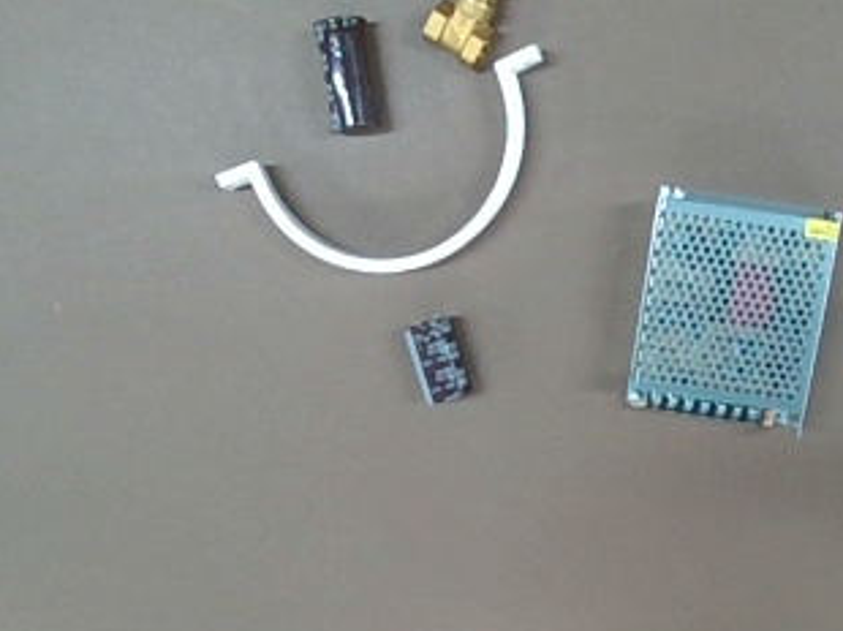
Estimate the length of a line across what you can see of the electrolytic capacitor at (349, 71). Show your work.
Physical size ≈ 6.3 cm
Endpoints: (340, 18), (361, 133)
Size in pixels = √((361 - 340)² + (133 - 18)²) = 117 px
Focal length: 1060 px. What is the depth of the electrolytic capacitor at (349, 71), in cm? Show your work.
Distance = focal length × physical size / size in pixels = 1060 × 6.3 / 117 = 57.1 cm
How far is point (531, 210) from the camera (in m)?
0.621
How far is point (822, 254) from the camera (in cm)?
58.0
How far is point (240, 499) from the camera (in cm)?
66.2
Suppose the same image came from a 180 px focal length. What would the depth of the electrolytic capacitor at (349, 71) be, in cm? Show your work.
Distance = focal length × physical size / size in pixels = 180 × 6.3 / 117 = 9.7 cm
